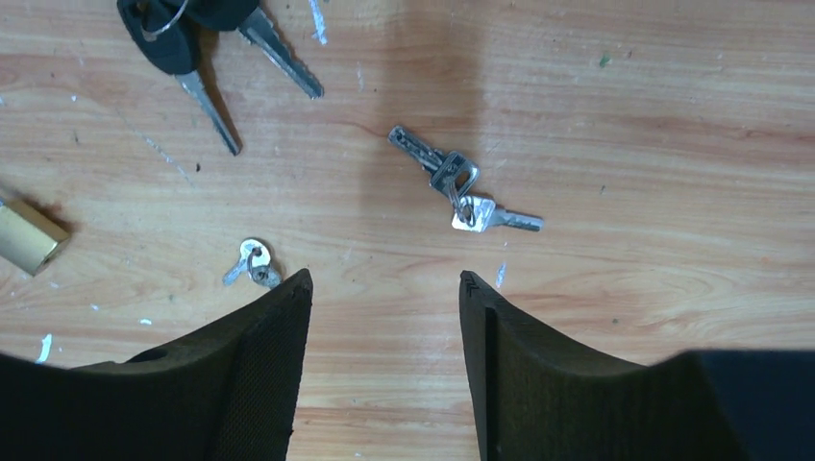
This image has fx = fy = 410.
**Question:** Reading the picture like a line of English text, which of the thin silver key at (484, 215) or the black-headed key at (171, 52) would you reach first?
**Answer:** the black-headed key

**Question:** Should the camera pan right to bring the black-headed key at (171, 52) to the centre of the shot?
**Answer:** no

